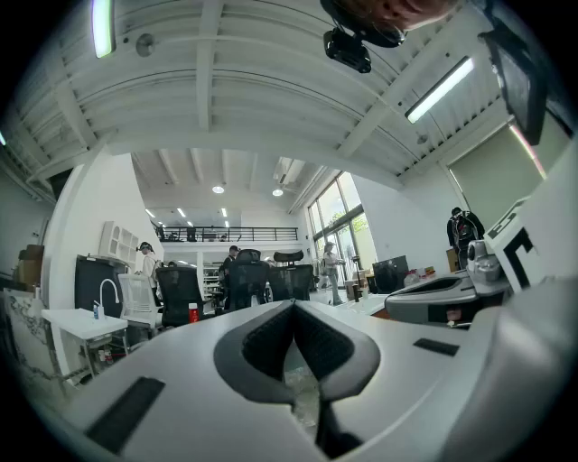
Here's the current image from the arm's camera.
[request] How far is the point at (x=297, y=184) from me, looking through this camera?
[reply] 627.4 cm
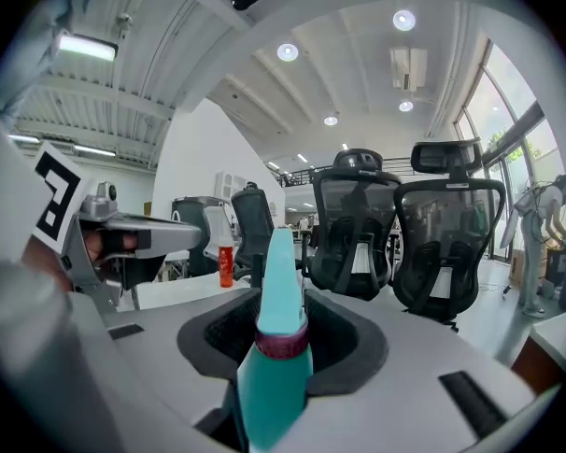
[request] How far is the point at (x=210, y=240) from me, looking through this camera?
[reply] 151.3 cm
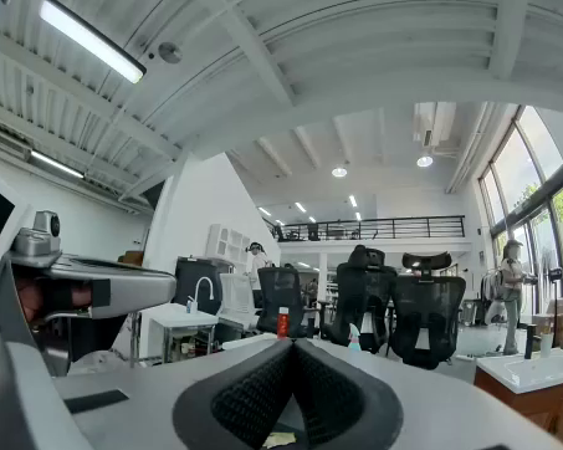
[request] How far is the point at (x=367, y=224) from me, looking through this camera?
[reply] 602.9 cm
